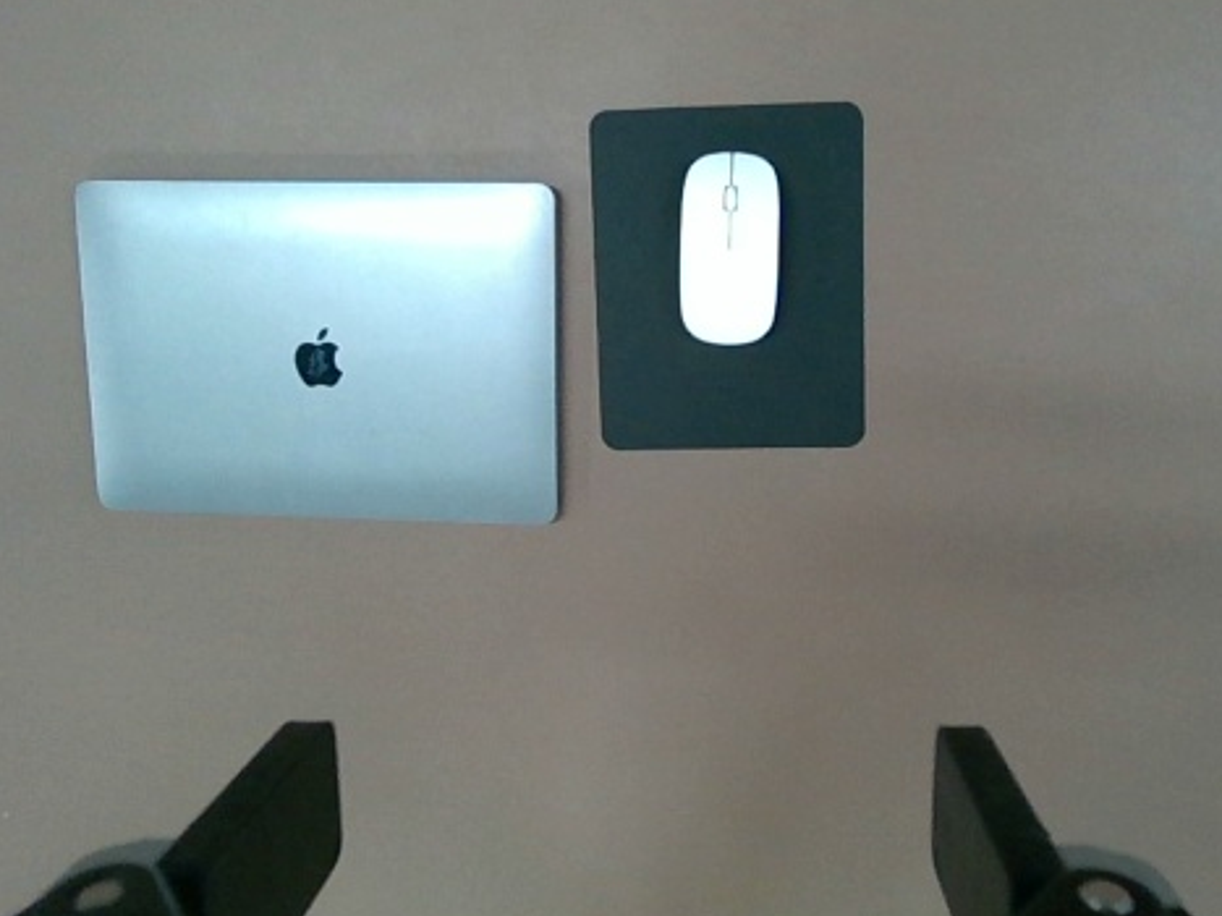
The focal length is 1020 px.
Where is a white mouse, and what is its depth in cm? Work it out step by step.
Location: (728, 208)
Opposite edges: (730, 153), (730, 344)
Apparent span = 344 - 153 = 191 px
Physical span ~ 11.3 cm
Distance = focal length * physical span / apparent span = 1020 * 11.3 / 191 = 60.3 cm
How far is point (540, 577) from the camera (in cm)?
65.6
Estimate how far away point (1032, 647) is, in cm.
64.5
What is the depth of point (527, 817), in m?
0.681
